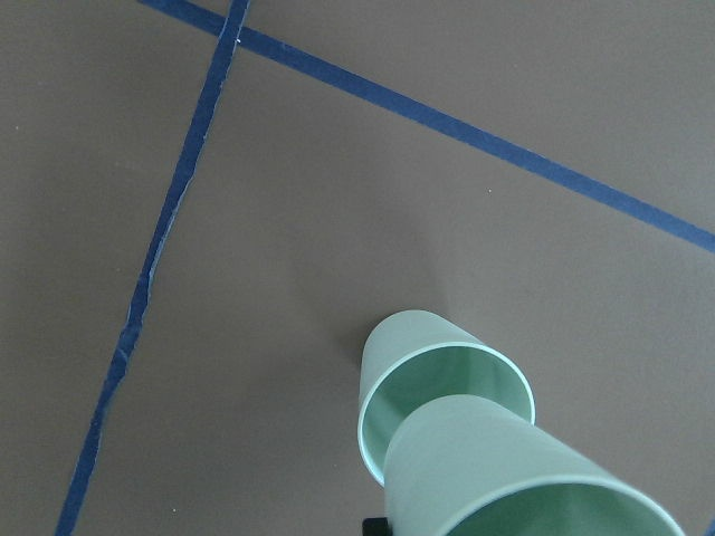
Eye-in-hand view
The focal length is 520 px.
Question: i need the depth for pixel 103,374
Use m. Reply in plain English.
Answer: The distance between the lens and pixel 103,374 is 0.288 m.

Question: i need the depth for pixel 230,264
Use m. Reply in plain English.
Answer: The distance between the lens and pixel 230,264 is 0.281 m.

Question: i need the depth for pixel 272,93
Use m. Reply in plain English.
Answer: The distance between the lens and pixel 272,93 is 0.264 m.

Question: i need the depth for pixel 585,285
Use m. Reply in plain English.
Answer: The distance between the lens and pixel 585,285 is 0.301 m.

Question: i need the depth for pixel 408,88
Use m. Reply in plain English.
Answer: The distance between the lens and pixel 408,88 is 0.270 m.

Question: i need the depth for pixel 137,486
Use m. Reply in plain English.
Answer: The distance between the lens and pixel 137,486 is 0.303 m.

